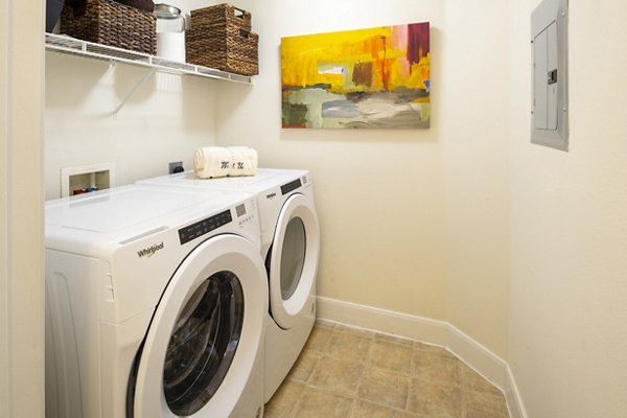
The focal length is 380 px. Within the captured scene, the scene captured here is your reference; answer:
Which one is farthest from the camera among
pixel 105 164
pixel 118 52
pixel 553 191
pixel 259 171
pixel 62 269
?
pixel 259 171

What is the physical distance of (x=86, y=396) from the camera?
0.84m

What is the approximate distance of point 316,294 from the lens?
7.50 ft

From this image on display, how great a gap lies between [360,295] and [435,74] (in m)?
1.25

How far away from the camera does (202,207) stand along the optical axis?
3.76ft

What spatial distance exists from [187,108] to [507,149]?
1.67m

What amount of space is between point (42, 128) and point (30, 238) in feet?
0.59

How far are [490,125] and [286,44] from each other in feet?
3.87

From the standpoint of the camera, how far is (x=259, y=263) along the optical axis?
4.25 feet

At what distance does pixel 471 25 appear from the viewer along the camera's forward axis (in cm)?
170

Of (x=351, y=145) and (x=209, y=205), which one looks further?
(x=351, y=145)

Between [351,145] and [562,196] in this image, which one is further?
[351,145]

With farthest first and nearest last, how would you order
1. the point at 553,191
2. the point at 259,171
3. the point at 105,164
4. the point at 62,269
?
the point at 259,171, the point at 105,164, the point at 553,191, the point at 62,269

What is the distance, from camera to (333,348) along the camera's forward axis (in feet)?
6.61

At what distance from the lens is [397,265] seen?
208 centimetres

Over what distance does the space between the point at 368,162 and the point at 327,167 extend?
0.79 ft

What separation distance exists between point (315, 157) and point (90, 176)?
44.4 inches

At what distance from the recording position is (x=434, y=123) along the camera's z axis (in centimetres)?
191

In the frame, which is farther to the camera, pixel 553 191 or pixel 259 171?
pixel 259 171

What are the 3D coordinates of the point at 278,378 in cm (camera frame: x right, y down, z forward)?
(-15, 74, 165)

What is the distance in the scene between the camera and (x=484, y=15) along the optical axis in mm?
1650

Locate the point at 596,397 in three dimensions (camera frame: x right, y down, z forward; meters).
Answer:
(0.59, 0.40, 0.80)

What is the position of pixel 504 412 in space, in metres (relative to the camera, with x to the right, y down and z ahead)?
(0.79, 0.84, 1.56)
